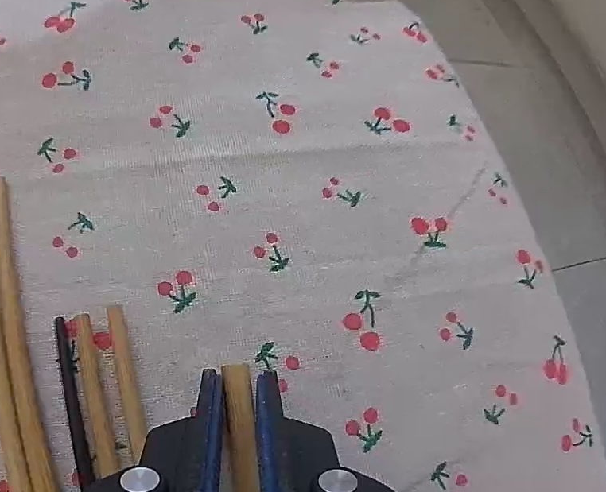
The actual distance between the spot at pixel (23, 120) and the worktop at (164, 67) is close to 2.1 inches.
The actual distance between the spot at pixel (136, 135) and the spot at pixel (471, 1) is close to 28.0 inches.
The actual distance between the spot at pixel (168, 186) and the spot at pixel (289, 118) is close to 2.0 inches.
